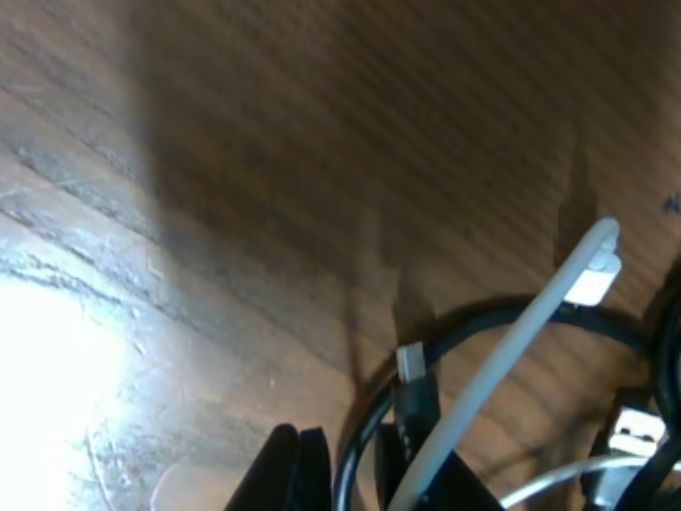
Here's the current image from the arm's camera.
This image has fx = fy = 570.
Quick one: depth of the spot at pixel 381,53 in mm? Digits only.
113
What's the camera's distance to the spot at pixel 146,280 in mm? Digits only.
116
Length of the straight line joining the spot at pixel 216,290 and the spot at pixel 409,208 in mm? Digits only.
45
Give me the range from the camera to the spot at pixel 309,280. (Unit: mm) Digits only.
125
